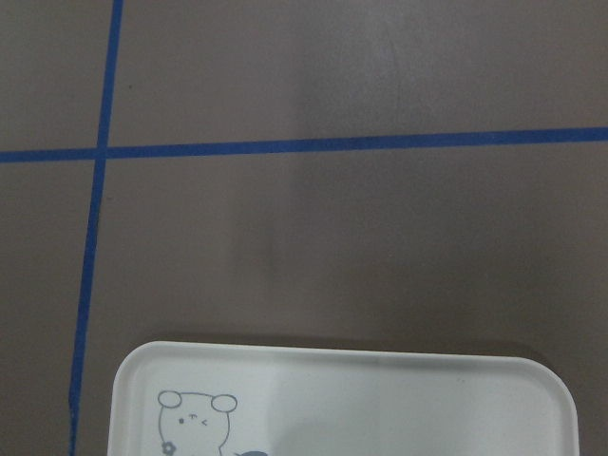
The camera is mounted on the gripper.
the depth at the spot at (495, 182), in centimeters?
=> 31.1
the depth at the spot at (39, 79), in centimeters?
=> 38.9
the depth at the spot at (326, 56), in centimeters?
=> 34.7
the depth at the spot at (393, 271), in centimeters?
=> 31.4
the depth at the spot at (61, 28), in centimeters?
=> 39.4
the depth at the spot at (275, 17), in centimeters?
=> 36.0
